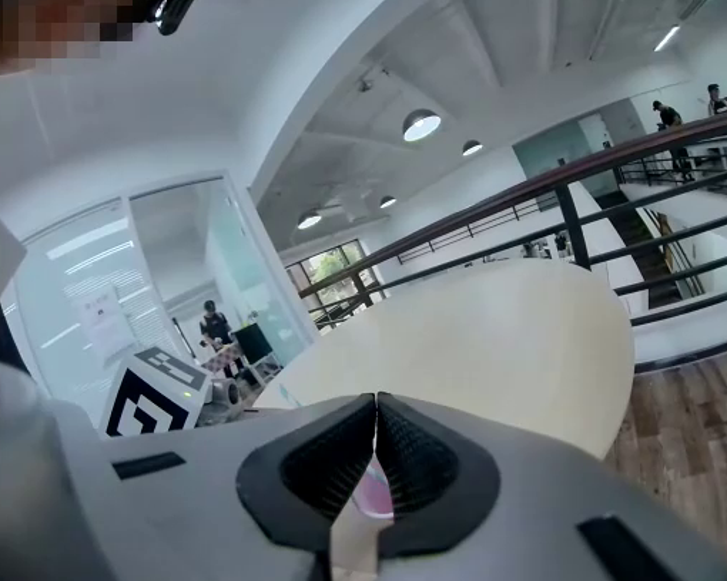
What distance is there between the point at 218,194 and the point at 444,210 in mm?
6177

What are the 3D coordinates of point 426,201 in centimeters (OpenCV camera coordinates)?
(203.4, -288.9, 641.8)

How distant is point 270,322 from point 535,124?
283.21 inches

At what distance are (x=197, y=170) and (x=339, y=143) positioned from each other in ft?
9.704

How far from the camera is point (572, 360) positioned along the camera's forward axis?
201 millimetres

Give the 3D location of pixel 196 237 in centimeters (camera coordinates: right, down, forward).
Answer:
(-142.3, -43.9, 154.6)

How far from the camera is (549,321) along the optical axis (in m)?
0.298

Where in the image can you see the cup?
(369,494)

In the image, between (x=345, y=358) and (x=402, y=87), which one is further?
(x=402, y=87)

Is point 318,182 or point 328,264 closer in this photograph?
point 318,182

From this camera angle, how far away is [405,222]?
7.118 meters

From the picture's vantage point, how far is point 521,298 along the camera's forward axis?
0.422m

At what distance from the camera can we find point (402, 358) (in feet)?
1.568

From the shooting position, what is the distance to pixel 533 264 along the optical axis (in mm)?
546

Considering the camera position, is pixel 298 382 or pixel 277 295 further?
pixel 277 295

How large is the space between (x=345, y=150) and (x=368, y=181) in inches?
64.34

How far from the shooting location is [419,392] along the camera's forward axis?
34.0cm

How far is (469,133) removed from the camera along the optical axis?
465.1 cm
